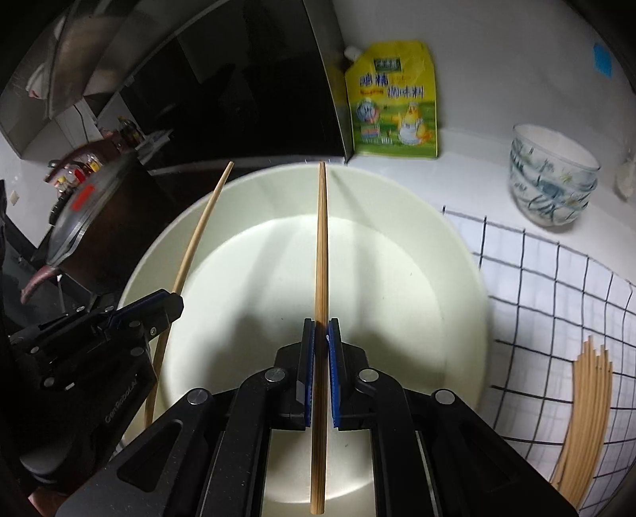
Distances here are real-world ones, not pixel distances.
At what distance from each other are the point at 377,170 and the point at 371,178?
0.151m

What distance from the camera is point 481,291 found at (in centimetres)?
11.1

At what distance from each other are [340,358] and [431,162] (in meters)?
0.322

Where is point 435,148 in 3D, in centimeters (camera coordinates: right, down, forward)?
(16.5, -17.4, 28.6)

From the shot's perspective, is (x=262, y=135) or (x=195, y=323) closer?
(x=195, y=323)

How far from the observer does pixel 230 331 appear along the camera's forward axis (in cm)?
20.1

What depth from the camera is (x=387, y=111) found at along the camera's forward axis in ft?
0.906

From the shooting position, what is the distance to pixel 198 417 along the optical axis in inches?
2.07

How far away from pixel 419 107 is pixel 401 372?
12.45 inches

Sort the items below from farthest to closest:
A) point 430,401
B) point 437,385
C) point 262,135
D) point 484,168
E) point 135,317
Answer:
point 262,135
point 484,168
point 437,385
point 135,317
point 430,401

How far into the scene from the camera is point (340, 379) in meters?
0.075

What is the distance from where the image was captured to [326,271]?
0.463 ft

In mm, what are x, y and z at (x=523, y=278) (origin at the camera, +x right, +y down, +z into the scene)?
(198, 7, 175)

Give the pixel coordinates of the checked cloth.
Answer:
(557, 302)

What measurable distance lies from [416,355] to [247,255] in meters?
0.184

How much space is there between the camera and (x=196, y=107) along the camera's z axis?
0.334m

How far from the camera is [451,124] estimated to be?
0.879 ft

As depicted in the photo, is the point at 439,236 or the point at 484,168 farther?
the point at 484,168
